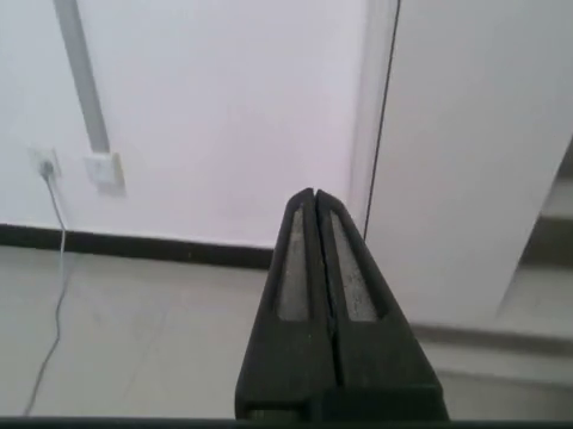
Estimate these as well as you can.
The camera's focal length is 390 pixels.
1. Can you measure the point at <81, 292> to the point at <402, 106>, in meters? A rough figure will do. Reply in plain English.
The point at <81, 292> and the point at <402, 106> sit about 0.70 m from each other.
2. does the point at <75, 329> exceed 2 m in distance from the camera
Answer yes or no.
no
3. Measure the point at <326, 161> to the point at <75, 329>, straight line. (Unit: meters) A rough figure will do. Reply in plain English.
The direct distance between the point at <326, 161> and the point at <75, 329> works out to 0.55 m.
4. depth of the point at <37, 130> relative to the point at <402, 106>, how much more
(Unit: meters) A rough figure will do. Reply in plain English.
Taking the point at <402, 106> as the reference, the point at <37, 130> is farther away by 0.31 m.
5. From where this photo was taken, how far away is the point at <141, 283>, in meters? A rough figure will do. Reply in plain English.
The range from the camera to the point at <141, 283> is 0.79 m.
